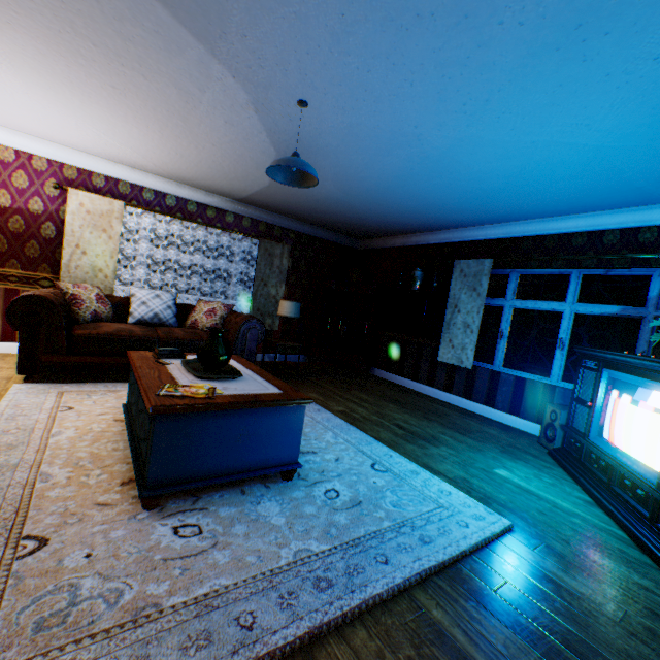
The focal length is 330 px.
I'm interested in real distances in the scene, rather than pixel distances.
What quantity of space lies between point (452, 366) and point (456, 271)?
1753 mm

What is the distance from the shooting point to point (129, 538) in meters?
1.75

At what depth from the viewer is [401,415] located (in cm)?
487

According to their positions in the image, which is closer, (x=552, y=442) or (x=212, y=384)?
(x=212, y=384)

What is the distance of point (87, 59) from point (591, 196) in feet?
17.8

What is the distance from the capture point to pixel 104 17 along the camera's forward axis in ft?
7.66

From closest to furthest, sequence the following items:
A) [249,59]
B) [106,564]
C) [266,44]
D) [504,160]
[106,564] → [266,44] → [249,59] → [504,160]

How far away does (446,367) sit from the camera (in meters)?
6.22

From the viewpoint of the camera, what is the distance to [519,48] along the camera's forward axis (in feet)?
6.84

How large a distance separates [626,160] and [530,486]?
3.23 meters

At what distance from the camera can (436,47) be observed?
7.13 feet

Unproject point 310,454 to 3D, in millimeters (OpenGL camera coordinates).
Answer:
(-178, -1156, -3070)

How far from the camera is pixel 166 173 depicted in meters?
5.51

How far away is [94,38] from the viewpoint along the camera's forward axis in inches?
101

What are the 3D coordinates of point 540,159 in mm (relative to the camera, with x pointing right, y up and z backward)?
(2128, 1722, -3330)

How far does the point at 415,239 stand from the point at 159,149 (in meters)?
4.87

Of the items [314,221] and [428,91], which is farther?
[314,221]

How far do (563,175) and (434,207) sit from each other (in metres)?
1.86

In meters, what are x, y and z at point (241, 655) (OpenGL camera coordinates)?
(-0.34, -1.25, -1.27)

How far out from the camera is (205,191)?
6148 millimetres

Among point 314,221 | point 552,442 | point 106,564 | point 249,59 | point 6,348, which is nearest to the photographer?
point 106,564

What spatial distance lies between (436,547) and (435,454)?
1622mm

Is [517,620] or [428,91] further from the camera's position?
[428,91]
